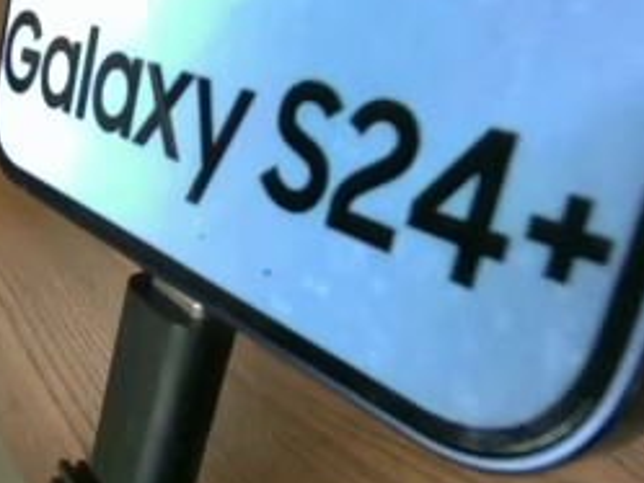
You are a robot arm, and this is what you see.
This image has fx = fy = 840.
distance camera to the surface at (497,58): 50 mm
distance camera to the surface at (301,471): 419 mm
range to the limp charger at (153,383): 80 mm
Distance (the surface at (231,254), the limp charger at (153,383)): 22 mm
